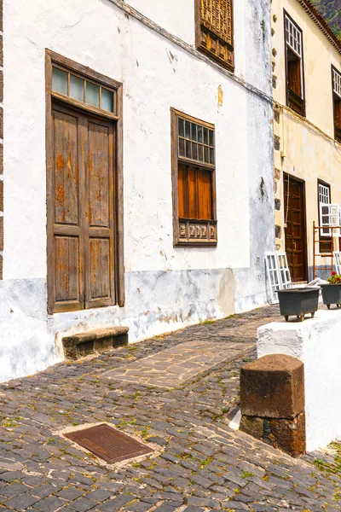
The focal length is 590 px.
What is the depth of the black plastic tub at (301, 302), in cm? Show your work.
Endpoints: (278, 304), (318, 304)
Actual span ≈ 33.6 cm
Apparent span = 318 − 278 = 40 px
Distance = focal length × actual span ÷ apparent span = 590 × 33.6 ÷ 40 = 495.6 cm
